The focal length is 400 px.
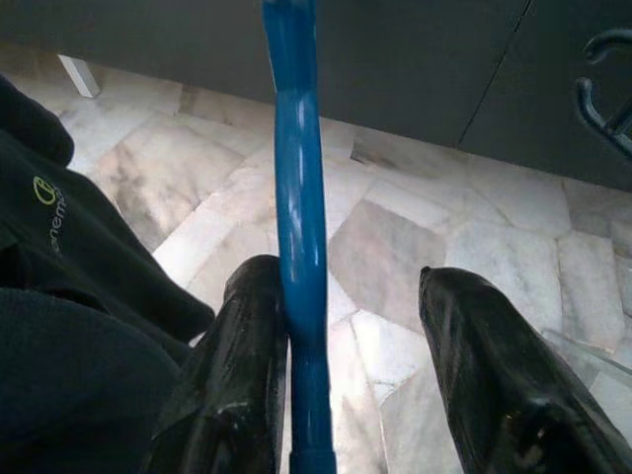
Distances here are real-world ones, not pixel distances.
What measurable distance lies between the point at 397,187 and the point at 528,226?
33.7 cm

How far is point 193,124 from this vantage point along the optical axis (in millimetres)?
1108

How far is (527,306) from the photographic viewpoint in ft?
2.900

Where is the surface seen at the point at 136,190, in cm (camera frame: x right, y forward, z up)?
(-45.9, 99.0, 12.2)

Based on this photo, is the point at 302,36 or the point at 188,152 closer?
the point at 302,36

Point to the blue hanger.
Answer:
(299,226)

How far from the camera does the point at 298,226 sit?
3.39 inches

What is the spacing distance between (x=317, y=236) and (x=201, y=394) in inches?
1.59

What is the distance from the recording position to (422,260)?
929 mm

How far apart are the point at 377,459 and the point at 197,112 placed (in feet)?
3.215

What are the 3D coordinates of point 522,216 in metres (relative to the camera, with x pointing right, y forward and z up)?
(0.509, 1.002, 0.056)

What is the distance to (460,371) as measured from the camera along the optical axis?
0.074 m

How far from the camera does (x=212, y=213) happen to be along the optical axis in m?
0.968

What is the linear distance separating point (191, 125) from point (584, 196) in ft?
3.525

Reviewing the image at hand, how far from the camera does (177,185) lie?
1.003 m

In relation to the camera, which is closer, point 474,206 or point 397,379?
point 397,379

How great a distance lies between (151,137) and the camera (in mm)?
1076

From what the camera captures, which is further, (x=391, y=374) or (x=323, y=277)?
(x=391, y=374)
